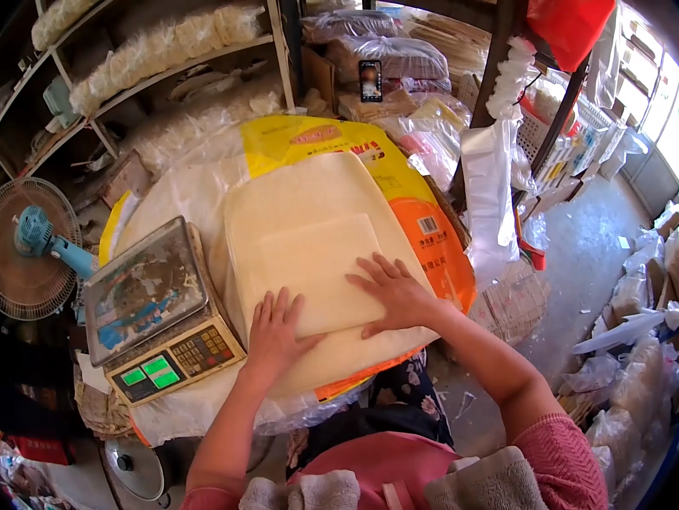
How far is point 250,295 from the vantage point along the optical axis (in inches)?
18.29

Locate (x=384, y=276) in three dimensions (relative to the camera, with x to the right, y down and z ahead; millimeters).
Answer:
(75, 35, 430)

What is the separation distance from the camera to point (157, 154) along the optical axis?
729mm

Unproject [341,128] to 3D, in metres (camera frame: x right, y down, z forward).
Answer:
(0.010, -0.400, 0.762)

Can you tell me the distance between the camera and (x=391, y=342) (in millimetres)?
408

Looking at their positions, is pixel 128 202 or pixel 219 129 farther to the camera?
pixel 219 129

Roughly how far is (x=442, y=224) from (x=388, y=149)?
273mm

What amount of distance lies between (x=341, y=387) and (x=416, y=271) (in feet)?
0.828

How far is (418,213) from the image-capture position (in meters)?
0.568

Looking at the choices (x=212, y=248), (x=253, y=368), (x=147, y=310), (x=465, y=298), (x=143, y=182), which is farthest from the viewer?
(x=143, y=182)

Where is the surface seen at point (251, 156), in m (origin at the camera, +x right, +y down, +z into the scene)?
(-0.250, -0.285, 0.688)

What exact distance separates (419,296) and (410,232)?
212mm

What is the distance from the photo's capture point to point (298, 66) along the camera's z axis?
0.996m

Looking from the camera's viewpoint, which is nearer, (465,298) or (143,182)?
(465,298)

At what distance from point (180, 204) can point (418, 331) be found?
0.673 m

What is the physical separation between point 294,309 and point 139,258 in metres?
0.370

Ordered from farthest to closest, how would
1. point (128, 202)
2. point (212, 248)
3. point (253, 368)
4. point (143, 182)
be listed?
point (143, 182), point (128, 202), point (212, 248), point (253, 368)

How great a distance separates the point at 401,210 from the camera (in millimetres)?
571

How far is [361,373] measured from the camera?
0.450 meters

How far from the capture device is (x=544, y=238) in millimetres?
1200

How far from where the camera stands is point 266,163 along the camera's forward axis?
2.209 ft

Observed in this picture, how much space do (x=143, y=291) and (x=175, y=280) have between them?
86mm

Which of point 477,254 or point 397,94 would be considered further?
point 397,94
